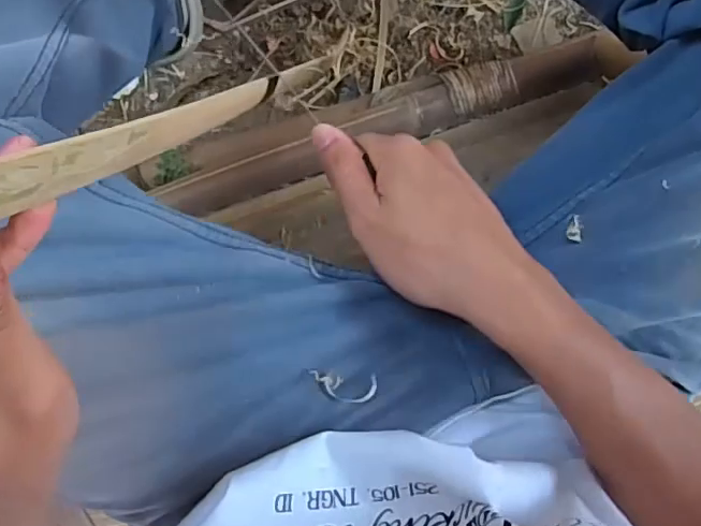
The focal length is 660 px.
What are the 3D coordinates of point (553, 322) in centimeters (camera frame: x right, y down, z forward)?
(9.7, 2.6, 30.1)

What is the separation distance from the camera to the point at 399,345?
0.349m

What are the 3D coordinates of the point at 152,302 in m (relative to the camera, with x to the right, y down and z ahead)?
(-0.082, 0.016, 0.264)

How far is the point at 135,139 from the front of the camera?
0.192 metres

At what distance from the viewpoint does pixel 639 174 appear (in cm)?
34.5

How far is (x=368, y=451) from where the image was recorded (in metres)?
0.309

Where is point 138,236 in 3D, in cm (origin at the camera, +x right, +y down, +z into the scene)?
(-9.1, -1.2, 27.6)

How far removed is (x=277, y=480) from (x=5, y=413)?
0.172m

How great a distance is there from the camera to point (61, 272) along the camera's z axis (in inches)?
9.69

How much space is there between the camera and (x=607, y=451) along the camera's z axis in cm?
30.5

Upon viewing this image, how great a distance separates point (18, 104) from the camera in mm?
279

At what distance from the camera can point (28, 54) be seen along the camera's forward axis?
0.290 metres

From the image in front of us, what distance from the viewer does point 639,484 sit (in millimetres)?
300
